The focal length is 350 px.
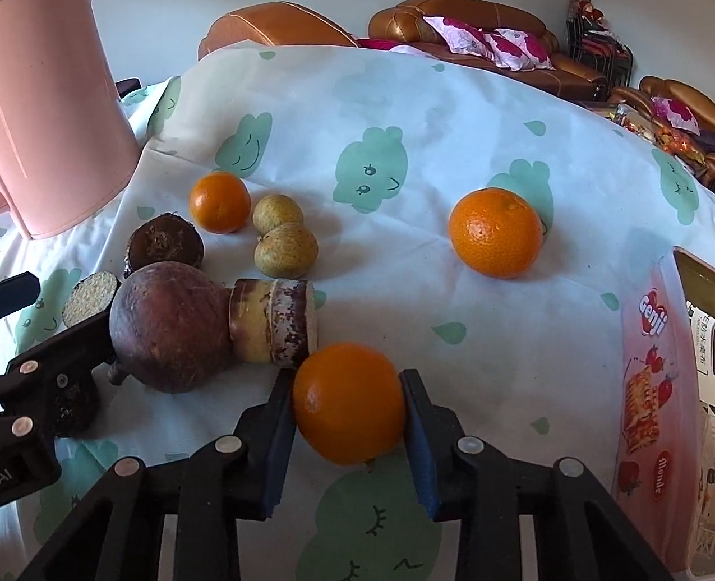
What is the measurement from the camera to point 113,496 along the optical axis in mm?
50

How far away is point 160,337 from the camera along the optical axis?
9.6 cm

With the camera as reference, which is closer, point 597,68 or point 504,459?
point 504,459

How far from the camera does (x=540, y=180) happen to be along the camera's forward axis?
0.17m

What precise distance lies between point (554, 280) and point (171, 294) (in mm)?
176

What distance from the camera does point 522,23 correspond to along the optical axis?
2.11m

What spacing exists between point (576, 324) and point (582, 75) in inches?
134.94

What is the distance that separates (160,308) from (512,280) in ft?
0.51

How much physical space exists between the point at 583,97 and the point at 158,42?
10.537ft

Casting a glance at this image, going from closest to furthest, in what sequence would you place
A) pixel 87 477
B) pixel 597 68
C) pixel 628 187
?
pixel 87 477, pixel 628 187, pixel 597 68

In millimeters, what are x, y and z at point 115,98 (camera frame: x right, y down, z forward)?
(-200, -161, 202)

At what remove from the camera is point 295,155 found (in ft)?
0.70

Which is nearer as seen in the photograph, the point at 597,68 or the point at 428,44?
the point at 428,44

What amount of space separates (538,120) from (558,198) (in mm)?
53

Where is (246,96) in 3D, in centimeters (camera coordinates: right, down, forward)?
(-8.3, -14.8, 22.2)

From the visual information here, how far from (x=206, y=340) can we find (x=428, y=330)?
0.09 meters

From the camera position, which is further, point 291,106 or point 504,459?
point 291,106

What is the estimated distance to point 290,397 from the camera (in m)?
0.10

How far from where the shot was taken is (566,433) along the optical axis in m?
0.11

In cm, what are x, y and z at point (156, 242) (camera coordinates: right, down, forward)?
(-9.5, -2.3, 14.3)

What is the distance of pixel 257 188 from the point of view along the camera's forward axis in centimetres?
21.0

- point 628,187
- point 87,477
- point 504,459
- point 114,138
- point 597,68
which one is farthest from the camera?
point 597,68

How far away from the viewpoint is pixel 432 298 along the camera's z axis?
0.15 metres
